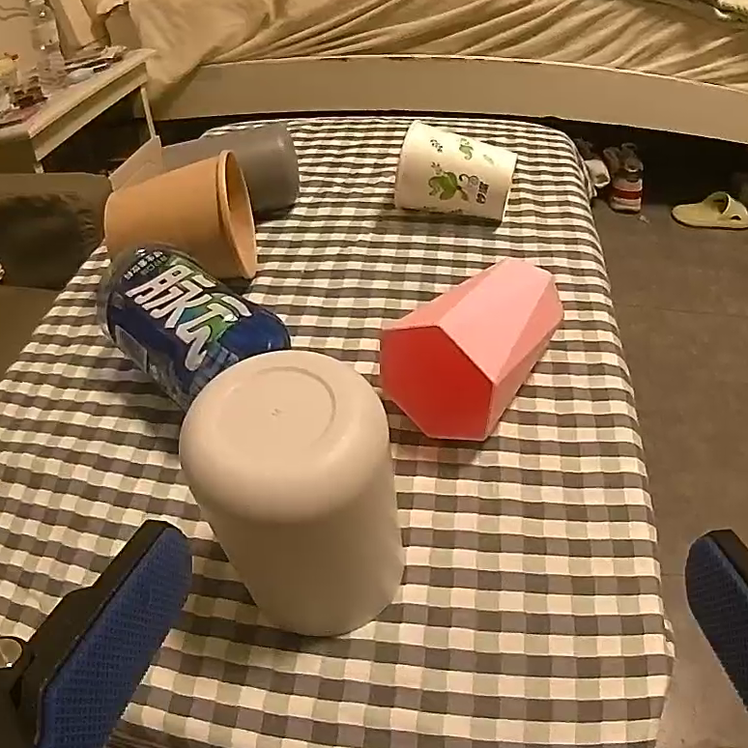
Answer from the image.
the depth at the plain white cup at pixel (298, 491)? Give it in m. 0.159
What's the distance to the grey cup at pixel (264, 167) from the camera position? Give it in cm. 41.2
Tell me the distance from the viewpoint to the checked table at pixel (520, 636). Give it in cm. 21.7
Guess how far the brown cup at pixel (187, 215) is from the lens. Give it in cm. 32.8
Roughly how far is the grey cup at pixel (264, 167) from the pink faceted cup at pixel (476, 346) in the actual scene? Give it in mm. 253
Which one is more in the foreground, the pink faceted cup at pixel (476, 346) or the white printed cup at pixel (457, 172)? pink faceted cup
